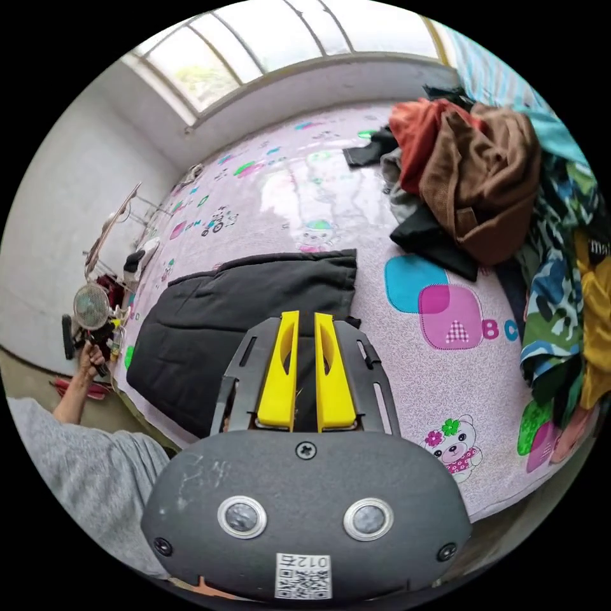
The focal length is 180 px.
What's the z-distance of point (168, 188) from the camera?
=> Point (168, 188) appears at a camera distance of 2390 millimeters.
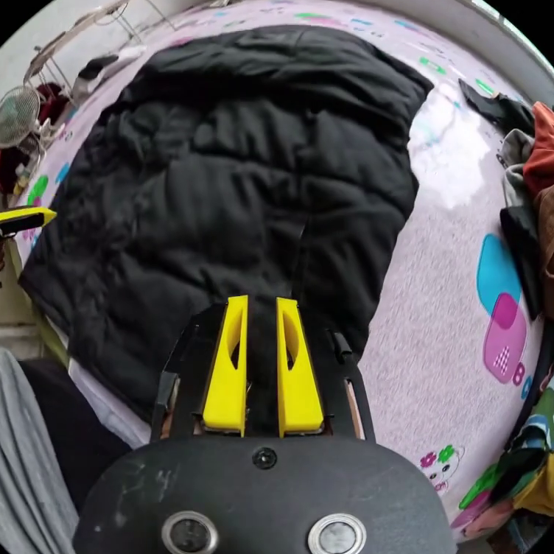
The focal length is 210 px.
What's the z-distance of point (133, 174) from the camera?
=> Point (133, 174) appears at a camera distance of 429 millimeters.
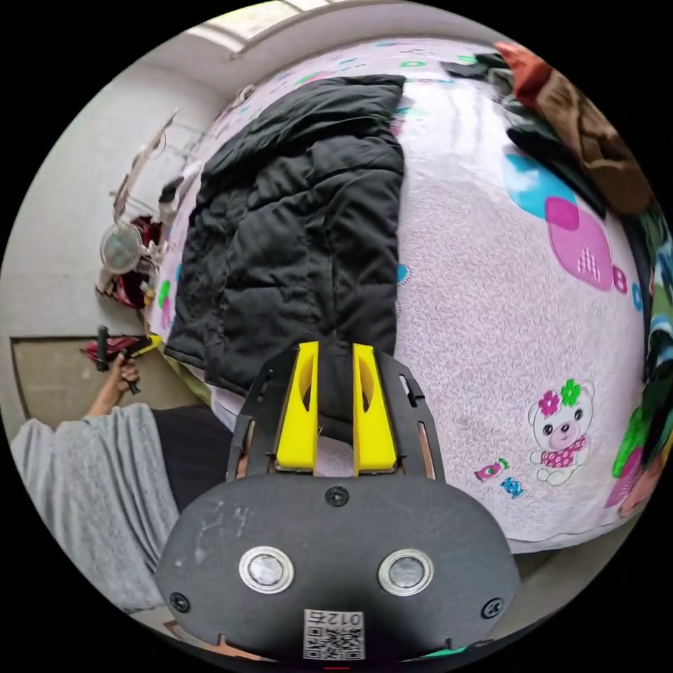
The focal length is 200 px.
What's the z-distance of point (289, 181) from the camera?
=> Point (289, 181) appears at a camera distance of 425 millimeters.
